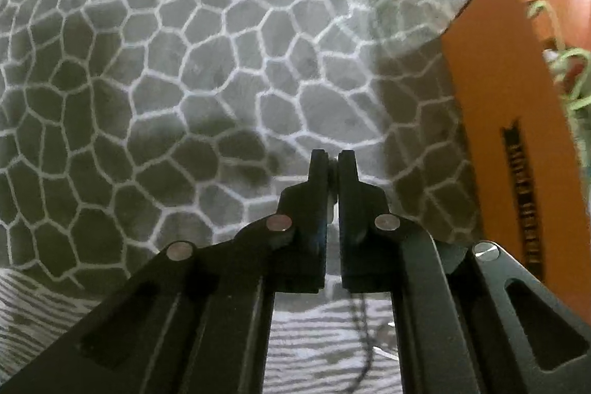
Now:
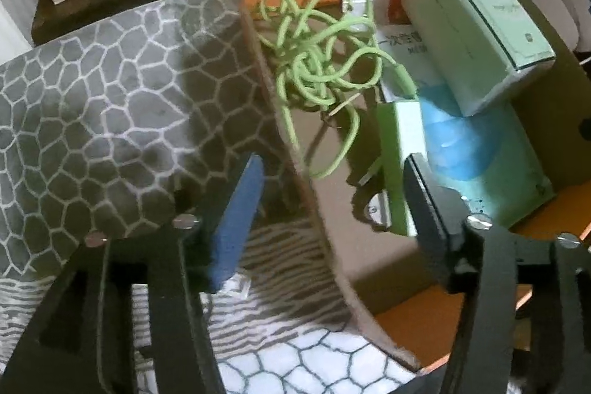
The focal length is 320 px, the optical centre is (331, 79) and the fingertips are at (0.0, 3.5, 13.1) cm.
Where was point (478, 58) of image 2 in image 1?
out of view
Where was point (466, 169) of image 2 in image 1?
out of view
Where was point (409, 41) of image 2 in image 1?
[581, 117]
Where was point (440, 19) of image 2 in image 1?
out of view
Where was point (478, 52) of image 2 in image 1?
out of view
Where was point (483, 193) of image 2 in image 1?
out of view
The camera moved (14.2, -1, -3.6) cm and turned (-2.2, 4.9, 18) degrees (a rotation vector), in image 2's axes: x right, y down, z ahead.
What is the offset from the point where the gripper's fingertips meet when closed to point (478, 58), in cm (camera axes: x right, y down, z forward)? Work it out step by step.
Same point in image 1: out of view, so can't triangulate
Depth ~ 22.3 cm
Right of the camera ~ 11.1 cm
Down from the camera ~ -1.6 cm
Offset = (right, down, depth) - fingertips = (11.1, -1.6, 22.3) - (0.0, 3.5, 13.1) = (11.1, -5.1, 9.2) cm
Between the fingers? no
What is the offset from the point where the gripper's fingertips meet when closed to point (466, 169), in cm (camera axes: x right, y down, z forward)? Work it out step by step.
Same point in image 1: out of view, so can't triangulate
Depth ~ 23.2 cm
Right of the camera ~ 10.9 cm
Down from the camera ~ 7.2 cm
Offset = (right, down, depth) - fingertips = (10.9, 7.2, 23.2) - (0.0, 3.5, 13.1) = (10.9, 3.7, 10.1) cm
Between the fingers? no
